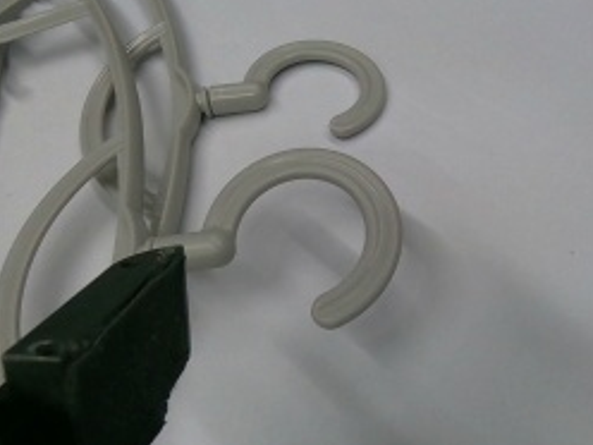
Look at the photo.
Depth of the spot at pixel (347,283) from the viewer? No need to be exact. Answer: I'd say 17cm.
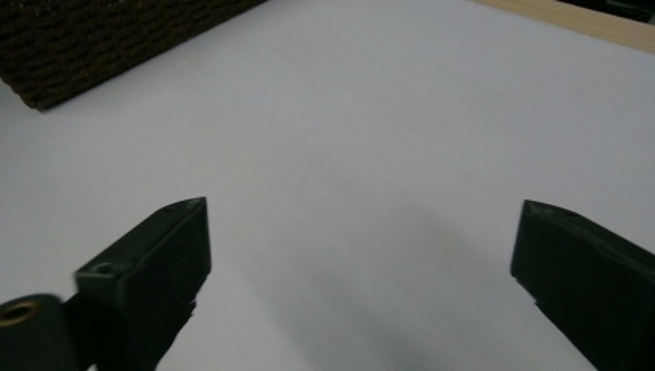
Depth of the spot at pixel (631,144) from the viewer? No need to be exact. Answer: I'd say 23cm.
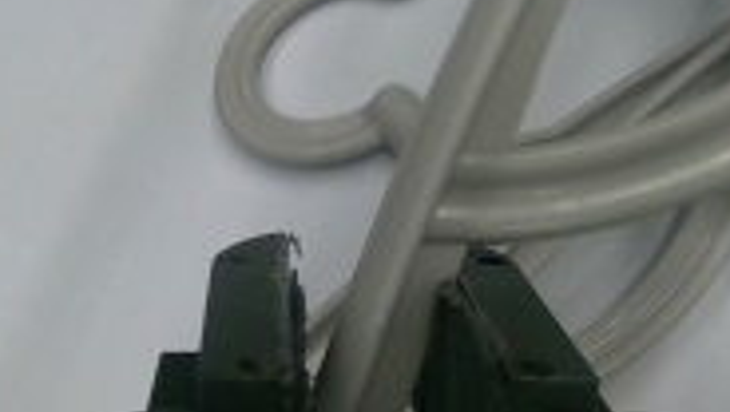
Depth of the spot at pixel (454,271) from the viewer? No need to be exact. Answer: I'd say 10cm.
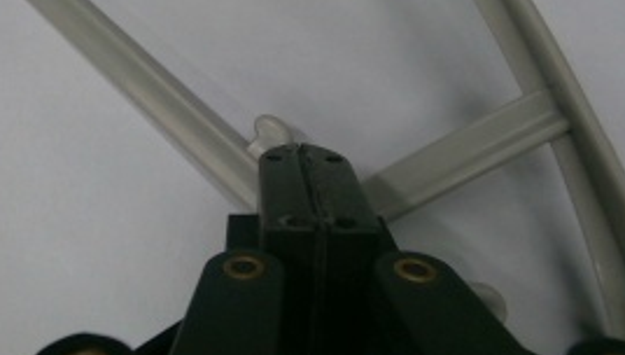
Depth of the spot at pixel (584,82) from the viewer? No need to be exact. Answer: I'd say 13cm.
